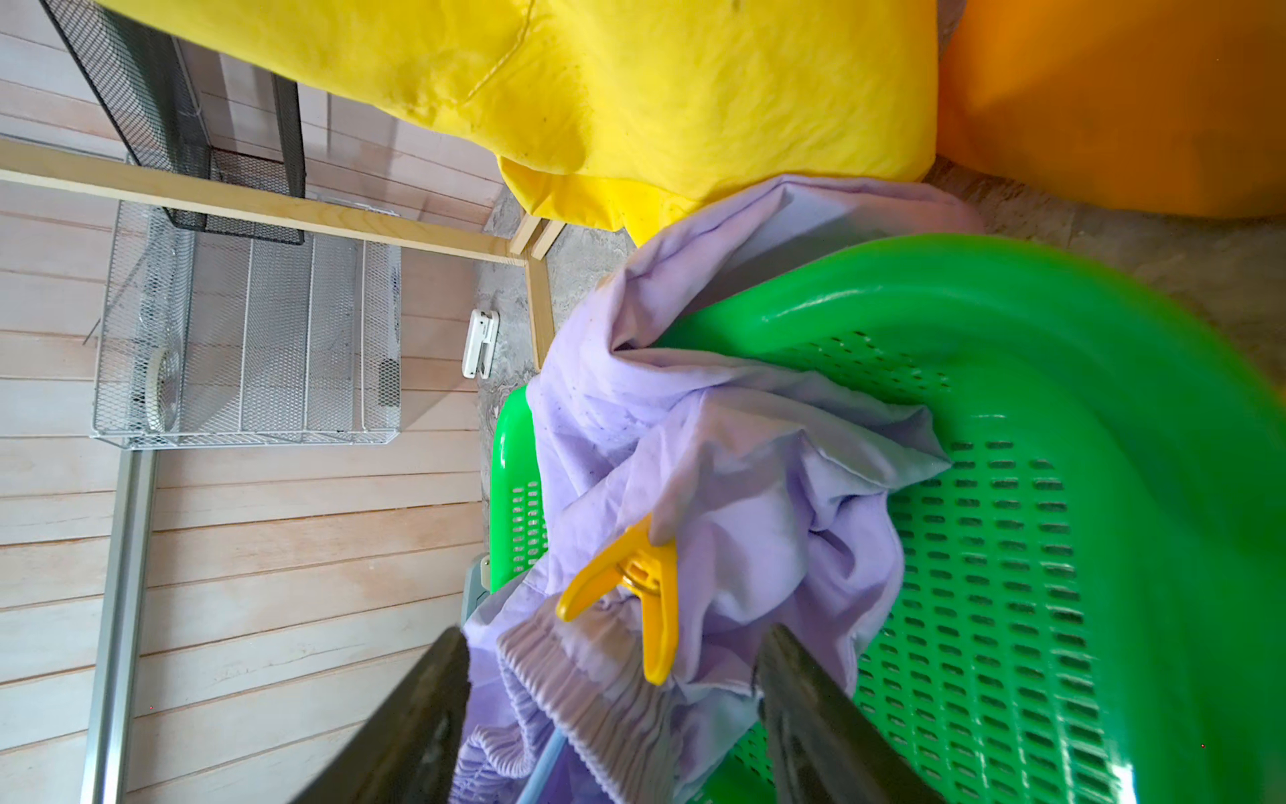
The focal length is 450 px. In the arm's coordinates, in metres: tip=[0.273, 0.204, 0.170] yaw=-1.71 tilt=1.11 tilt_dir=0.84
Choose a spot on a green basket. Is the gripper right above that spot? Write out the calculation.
Green basket: pixel (1074, 662)
Spot straight below the gripper: (965, 552)
Offset right in the picture ≈ 0.029 m
Offset up in the picture ≈ -0.028 m
Picture right, in the arm's axes = (cos(yaw), sin(yaw)) = (cos(-1.71), sin(-1.71)) = (-0.139, -0.990)
Picture up, in the arm's axes = (-sin(yaw), cos(yaw)) = (0.990, -0.139)
Move = offset right · picture right + offset up · picture up = 0.029 · (-0.139, -0.990) + (-0.028) · (0.990, -0.139) = (-0.032, -0.025) m
New position = tip + move = (0.273, 0.204) + (-0.032, -0.025) = (0.241, 0.179) m
Distance to move = √((-0.032)² + (-0.025)²) = 0.041 m
Lined up (within 0.02 m)? 0.041 ≥ 0.02, so no
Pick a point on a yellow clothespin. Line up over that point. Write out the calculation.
Yellow clothespin: pixel (636, 565)
Spot straight below the gripper: (965, 552)
Offset right in the picture ≈ -0.022 m
Offset up in the picture ≈ 0.008 m, after correcting for the viewing angle (in raw pixels, the point is below the landing spot)
Picture right, in the arm's axes = (cos(yaw), sin(yaw)) = (cos(-1.71), sin(-1.71)) = (-0.139, -0.990)
Picture up, in the arm's axes = (-sin(yaw), cos(yaw)) = (0.990, -0.139)
Move = offset right · picture right + offset up · picture up = -0.022 · (-0.139, -0.990) + 0.008 · (0.990, -0.139) = (0.011, 0.021) m
New position = tip + move = (0.273, 0.204) + (0.011, 0.021) = (0.284, 0.225) m
Distance to move = √(0.011² + 0.021²) = 0.024 m
Already lined up (within 0.02 m)? 0.024 ≥ 0.02, so no
